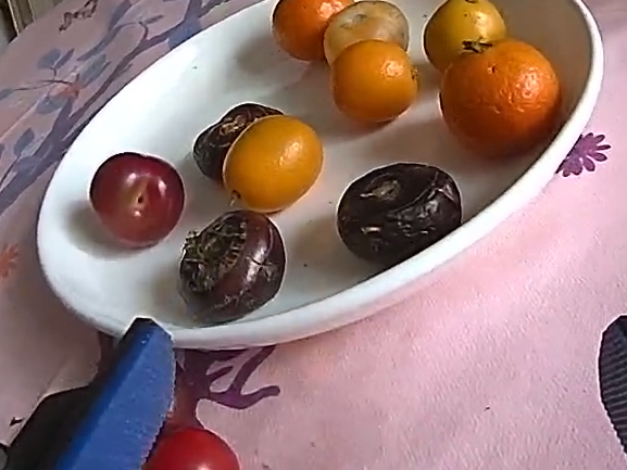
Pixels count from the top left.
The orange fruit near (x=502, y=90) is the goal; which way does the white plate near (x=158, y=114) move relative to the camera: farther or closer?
closer
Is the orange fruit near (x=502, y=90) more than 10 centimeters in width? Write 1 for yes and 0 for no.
0
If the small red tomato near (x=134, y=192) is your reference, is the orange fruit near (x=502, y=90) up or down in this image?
up
